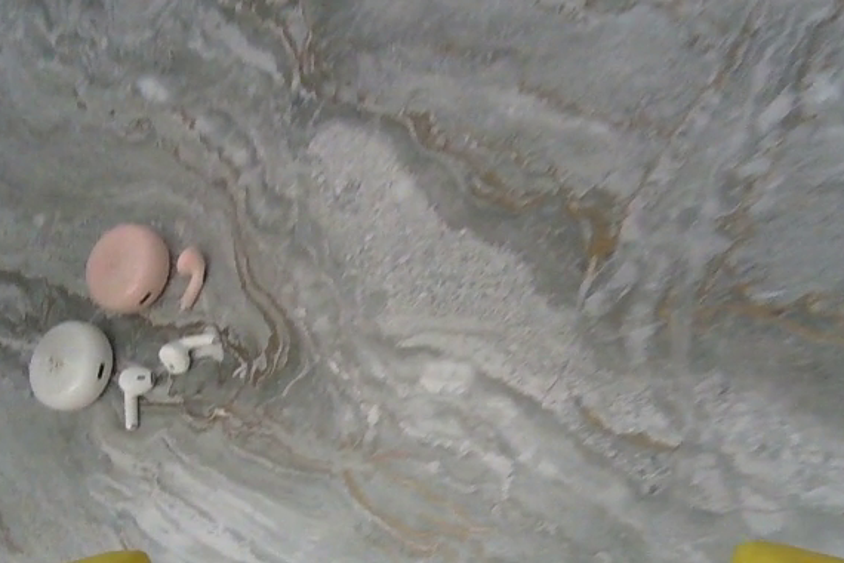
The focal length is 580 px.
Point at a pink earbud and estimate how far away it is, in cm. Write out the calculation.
Position in the image: (191, 265)
Edges: (191, 246), (191, 305)
Apparent size = 305 - 246 = 59 px
Physical size ≈ 3.1 cm
Depth = focal length · physical size / apparent size = 580 · 3.1 / 59 = 30.5 cm
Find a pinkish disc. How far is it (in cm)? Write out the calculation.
Position in the image: (129, 262)
Edges: (128, 224), (128, 313)
Apparent size = 313 - 224 = 89 px
Physical size ≈ 4.8 cm
Depth = focal length · physical size / apparent size = 580 · 4.8 / 89 = 31.3 cm
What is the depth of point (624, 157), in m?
0.234
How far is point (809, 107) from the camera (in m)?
0.212
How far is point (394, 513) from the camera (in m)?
0.242
